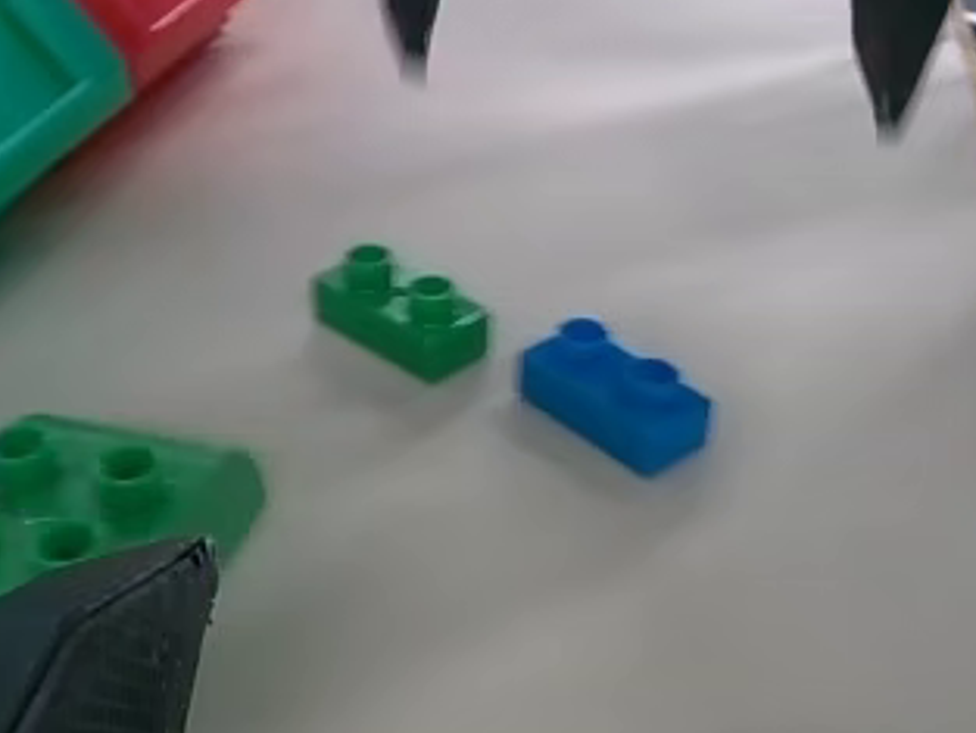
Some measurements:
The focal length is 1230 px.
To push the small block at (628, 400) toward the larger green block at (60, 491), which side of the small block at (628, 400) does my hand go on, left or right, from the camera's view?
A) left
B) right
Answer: B) right
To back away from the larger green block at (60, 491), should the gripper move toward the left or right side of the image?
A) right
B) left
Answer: A) right
